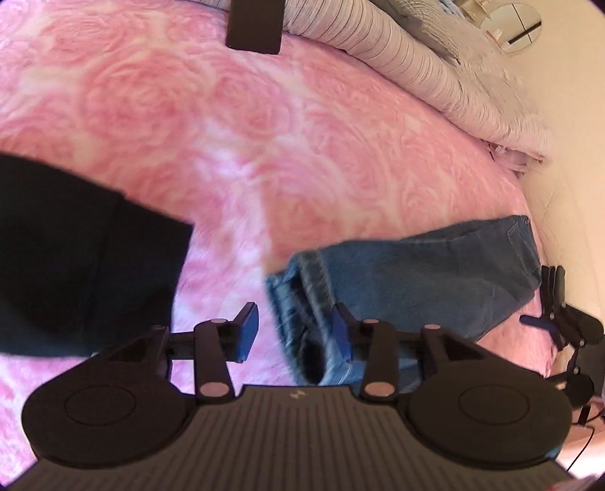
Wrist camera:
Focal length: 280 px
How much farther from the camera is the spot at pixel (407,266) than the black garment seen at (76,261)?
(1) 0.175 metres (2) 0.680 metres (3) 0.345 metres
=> 1
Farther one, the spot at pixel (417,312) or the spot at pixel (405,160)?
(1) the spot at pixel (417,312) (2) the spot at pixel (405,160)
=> 2
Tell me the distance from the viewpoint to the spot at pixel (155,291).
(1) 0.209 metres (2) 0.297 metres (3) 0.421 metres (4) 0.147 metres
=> 4
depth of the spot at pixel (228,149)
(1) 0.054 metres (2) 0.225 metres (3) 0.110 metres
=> 2
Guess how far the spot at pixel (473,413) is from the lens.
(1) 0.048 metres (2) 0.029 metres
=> 1
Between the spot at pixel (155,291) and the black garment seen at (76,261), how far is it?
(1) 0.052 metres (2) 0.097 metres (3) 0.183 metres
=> 1
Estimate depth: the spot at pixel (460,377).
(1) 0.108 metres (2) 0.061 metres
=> 2
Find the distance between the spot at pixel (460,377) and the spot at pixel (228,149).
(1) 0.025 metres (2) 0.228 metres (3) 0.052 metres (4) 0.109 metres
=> 2
